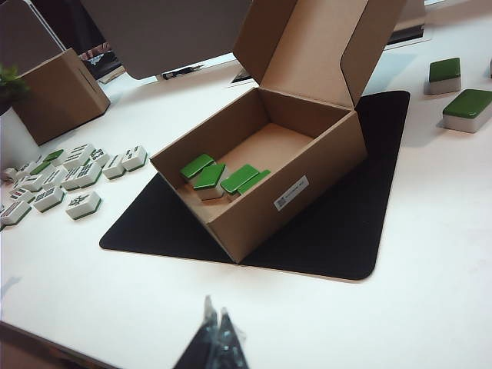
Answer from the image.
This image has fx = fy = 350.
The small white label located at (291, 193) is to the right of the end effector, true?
Yes
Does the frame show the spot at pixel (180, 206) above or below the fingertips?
Above
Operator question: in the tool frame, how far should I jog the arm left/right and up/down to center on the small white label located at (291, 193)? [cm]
Right 4.5 cm, down 10.5 cm
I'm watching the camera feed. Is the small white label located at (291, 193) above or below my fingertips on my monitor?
Above
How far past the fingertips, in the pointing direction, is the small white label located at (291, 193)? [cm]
22.4 cm
